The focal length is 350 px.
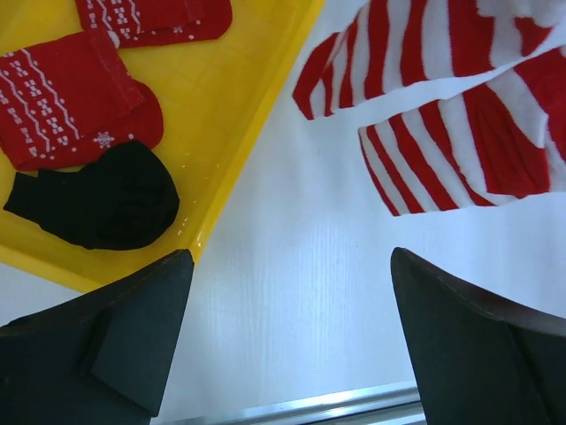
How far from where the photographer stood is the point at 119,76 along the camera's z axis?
308mm

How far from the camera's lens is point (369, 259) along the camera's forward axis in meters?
0.41

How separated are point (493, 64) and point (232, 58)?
262 millimetres

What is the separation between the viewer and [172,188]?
32.4cm

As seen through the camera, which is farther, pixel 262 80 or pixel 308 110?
pixel 262 80

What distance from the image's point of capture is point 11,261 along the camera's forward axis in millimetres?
249

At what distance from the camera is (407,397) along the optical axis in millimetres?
416

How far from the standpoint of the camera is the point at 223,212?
35.8 centimetres

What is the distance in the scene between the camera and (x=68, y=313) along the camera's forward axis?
0.08 meters

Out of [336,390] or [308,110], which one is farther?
[336,390]

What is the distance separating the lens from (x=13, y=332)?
62 millimetres

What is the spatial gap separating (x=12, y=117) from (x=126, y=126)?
3.37 inches

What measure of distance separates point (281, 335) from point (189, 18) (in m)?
0.34

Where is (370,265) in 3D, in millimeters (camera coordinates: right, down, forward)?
(99, 62, 410)

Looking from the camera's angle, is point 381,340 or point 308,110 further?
point 381,340

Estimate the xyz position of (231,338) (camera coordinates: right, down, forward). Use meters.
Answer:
(-0.058, 0.129, 0.355)

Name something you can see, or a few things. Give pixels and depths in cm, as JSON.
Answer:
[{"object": "red patterned socks", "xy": [72, 106], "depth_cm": 30.0}, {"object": "striped socks", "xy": [459, 134], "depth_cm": 22.2}]

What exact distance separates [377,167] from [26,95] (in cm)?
29.9
